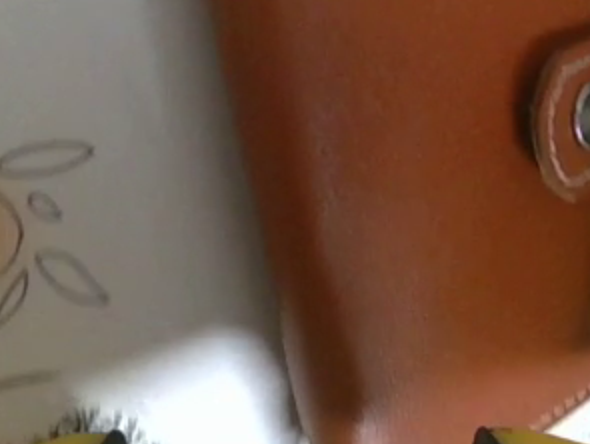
Has the card holder near [421, 97] got more than 40 millimetres of space between it and the camera? -> Yes
Has the spot at pixel [537, 103] got more than 200 millimetres of space between it and the camera? -> No
Has the spot at pixel [561, 321] got more than 70 millimetres of space between it and the camera? -> Yes
